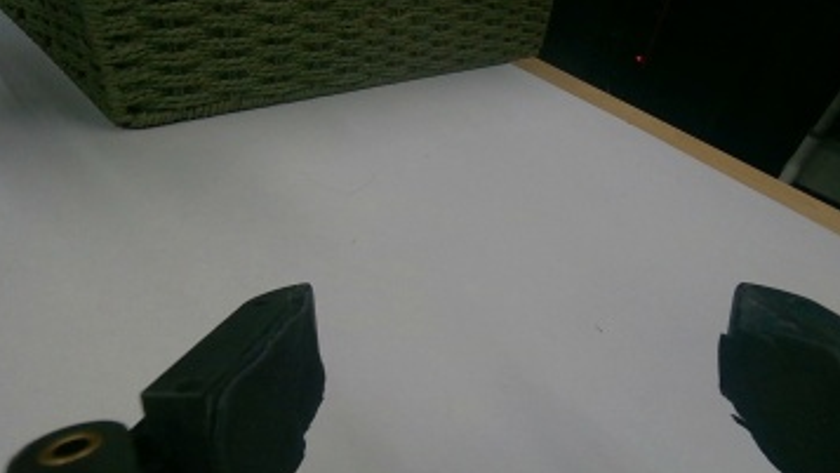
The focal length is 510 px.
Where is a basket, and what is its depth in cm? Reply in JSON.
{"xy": [271, 41], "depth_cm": 30.6}
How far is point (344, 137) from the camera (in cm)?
31.8
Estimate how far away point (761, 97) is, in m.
1.470
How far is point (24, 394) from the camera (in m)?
0.158
